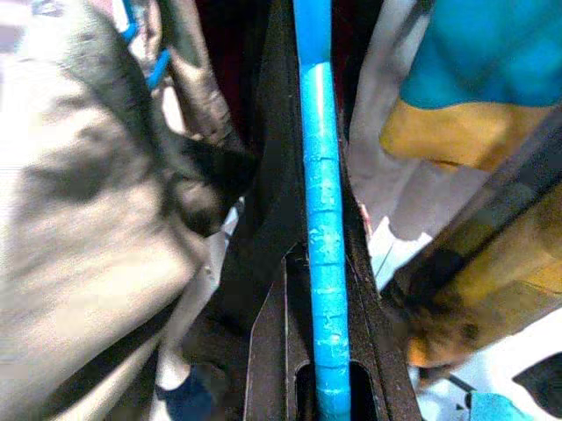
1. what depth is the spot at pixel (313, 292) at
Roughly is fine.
6 centimetres, roughly.
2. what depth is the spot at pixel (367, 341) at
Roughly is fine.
7 centimetres, roughly.
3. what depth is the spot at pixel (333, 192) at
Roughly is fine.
6 centimetres, roughly.
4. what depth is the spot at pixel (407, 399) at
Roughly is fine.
6 centimetres, roughly.
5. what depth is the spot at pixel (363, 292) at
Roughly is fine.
8 centimetres, roughly.
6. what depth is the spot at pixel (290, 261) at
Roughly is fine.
8 centimetres, roughly.
